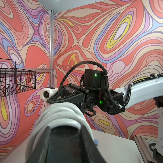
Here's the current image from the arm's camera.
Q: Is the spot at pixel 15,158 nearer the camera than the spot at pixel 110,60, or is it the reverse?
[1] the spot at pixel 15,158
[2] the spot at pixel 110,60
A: 1
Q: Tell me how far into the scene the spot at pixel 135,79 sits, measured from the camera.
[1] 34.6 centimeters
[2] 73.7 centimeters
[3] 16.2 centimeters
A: 2
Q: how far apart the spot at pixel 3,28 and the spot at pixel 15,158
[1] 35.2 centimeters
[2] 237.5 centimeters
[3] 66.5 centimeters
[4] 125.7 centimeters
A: 3
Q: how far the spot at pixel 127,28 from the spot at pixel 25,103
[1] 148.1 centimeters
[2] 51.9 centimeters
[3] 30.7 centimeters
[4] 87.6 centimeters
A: 4
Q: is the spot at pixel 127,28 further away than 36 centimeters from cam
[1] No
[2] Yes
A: 2
